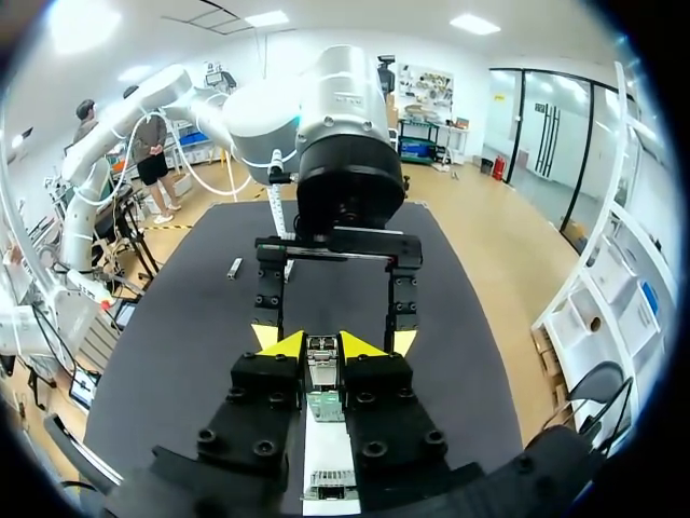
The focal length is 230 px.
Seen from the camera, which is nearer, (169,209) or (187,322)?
(187,322)

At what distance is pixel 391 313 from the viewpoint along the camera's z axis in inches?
6.49

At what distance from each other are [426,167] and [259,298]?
3.732m

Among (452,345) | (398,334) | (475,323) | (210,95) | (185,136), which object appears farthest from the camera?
(185,136)

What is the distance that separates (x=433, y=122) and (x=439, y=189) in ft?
5.697

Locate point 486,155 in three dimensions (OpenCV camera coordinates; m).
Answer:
(3.162, -1.953, 3.519)

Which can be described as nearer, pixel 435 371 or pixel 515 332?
pixel 435 371

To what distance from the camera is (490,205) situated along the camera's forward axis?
2294 millimetres

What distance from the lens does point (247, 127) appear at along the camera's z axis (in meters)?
0.238

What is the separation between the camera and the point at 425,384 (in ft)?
0.813

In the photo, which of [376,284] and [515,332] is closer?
[376,284]

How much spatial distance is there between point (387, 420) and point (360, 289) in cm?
33.0

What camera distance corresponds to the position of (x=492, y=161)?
320.2 cm

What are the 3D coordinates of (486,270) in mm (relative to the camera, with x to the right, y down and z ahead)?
(1190, 139, 1441)

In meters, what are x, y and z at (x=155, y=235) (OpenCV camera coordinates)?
(-1.918, -0.179, 1.951)

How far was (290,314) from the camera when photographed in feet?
1.155

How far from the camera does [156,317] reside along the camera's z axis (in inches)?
12.82

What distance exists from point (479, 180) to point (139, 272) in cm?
454.3

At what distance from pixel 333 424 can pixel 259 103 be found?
0.394m

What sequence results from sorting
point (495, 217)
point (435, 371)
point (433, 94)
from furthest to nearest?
point (433, 94)
point (495, 217)
point (435, 371)

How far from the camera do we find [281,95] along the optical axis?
231 mm

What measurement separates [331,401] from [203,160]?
15.540 feet

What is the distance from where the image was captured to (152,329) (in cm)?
30.5
